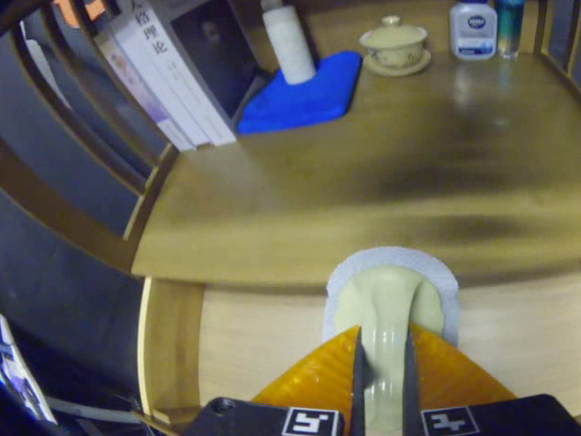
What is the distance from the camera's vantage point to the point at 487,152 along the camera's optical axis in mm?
217

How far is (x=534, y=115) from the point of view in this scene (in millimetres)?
214

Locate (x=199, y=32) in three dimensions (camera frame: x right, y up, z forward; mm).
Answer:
(-128, 231, 268)

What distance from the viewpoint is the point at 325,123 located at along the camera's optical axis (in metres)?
0.316

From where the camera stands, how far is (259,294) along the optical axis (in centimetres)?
38.1

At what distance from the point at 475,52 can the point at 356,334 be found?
0.395 m

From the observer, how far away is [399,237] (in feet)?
0.693

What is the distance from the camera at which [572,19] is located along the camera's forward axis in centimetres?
13.8

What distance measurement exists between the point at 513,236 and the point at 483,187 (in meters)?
0.054

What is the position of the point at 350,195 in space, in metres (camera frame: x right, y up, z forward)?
(0.050, 0.022, 0.250)

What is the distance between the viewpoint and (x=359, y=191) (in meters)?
0.248

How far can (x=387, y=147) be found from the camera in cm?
26.3

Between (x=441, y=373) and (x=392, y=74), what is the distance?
35.7 centimetres

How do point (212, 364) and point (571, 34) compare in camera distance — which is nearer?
point (571, 34)

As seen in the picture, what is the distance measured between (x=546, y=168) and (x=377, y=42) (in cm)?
24.4

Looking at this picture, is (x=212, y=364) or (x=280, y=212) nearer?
(x=280, y=212)

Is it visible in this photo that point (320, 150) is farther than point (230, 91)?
No
